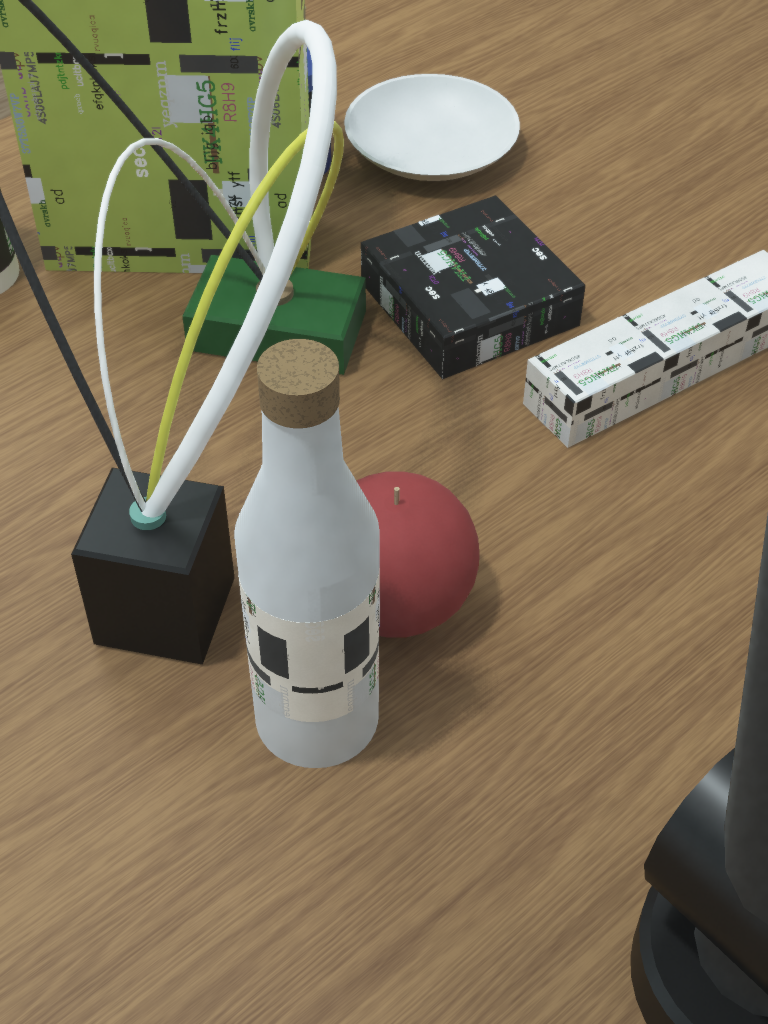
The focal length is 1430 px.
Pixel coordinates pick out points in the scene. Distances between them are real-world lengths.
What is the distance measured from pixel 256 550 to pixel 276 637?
48mm

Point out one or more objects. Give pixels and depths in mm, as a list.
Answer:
- box (471,285): 857 mm

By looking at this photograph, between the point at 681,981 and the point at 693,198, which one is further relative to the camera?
the point at 693,198

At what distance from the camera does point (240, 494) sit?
79.2cm

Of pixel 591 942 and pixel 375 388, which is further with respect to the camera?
pixel 375 388

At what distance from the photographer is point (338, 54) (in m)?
1.085

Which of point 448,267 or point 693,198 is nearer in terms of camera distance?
point 448,267

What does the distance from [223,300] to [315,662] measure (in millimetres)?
312

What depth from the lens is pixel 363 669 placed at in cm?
63.6

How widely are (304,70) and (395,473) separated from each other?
284 mm

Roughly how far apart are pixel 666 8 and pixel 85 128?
0.524 m

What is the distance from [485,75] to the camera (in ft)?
3.501

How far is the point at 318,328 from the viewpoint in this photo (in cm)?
83.5

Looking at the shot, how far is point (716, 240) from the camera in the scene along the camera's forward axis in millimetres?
940

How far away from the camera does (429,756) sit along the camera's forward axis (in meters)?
0.683

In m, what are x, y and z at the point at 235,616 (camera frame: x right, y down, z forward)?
(-0.076, 0.054, 0.737)

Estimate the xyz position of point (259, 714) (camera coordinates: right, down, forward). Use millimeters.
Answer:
(-58, 95, 670)

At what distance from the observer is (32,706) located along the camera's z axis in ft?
2.297
